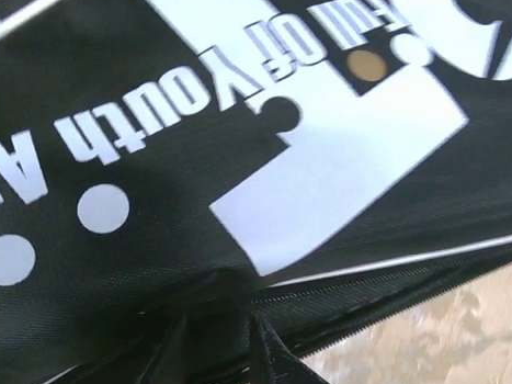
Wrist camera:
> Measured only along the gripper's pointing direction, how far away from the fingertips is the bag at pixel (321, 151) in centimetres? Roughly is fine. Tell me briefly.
Around 5 cm to go.
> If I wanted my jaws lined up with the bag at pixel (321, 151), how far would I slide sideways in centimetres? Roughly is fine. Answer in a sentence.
It's 4 cm right.
